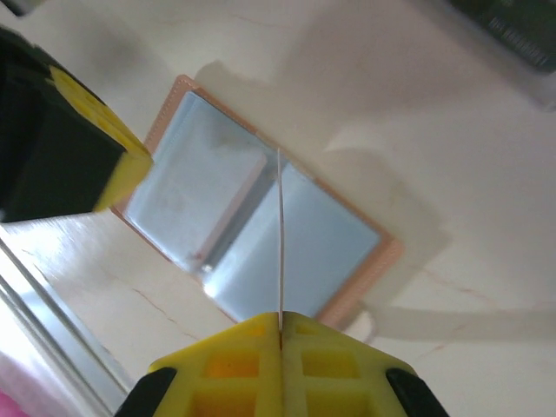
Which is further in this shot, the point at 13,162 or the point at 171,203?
the point at 171,203

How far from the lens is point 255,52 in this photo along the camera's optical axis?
18.6cm

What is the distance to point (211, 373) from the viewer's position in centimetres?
6.9

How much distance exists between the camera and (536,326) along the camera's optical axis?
16.0 cm

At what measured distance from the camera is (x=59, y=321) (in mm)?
277

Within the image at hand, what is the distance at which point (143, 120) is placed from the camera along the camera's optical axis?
21.8cm

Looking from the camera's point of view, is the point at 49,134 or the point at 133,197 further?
the point at 133,197

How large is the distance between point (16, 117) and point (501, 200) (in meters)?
0.20

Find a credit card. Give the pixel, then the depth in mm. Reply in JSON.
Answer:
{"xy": [281, 234], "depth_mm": 186}

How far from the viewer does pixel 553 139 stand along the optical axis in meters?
0.15

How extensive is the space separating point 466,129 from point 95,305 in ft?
0.90

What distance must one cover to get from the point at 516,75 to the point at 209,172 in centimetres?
15.6

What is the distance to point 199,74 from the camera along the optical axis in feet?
0.66

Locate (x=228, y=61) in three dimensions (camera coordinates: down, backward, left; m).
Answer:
(-0.083, -0.192, 0.027)

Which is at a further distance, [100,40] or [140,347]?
[140,347]

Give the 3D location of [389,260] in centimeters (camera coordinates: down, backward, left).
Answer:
(2.7, -17.7, -5.9)

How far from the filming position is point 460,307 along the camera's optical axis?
0.560 ft

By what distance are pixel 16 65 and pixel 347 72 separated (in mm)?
142
